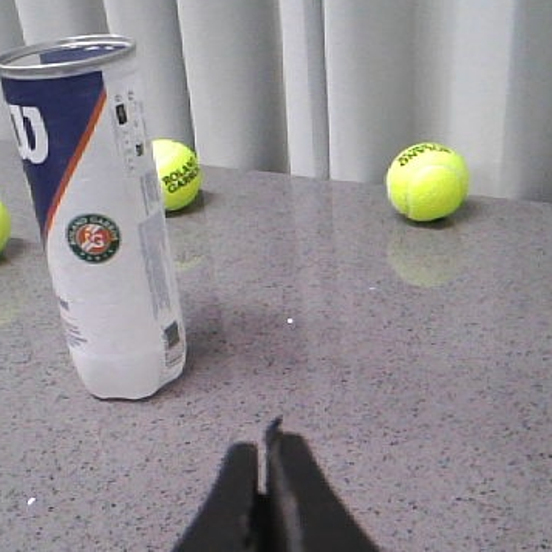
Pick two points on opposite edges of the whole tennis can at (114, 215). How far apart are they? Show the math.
True size ~ 6.8 cm
Edge pixels: (40, 230), (163, 206)
Size in pixels = sqrt((163 - 40)**2 + (230 - 206)**2) = 125 px
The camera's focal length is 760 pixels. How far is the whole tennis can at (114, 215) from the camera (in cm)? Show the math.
Depth = focal length * true size / size in pixels = 760 * 6.8 / 125 = 41.3 cm
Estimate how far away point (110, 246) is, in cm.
41.7
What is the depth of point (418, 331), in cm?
52.0
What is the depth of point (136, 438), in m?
0.447
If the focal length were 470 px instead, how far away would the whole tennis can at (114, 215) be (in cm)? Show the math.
Depth = focal length * true size / size in pixels = 470 * 6.8 / 125 = 25.6 cm
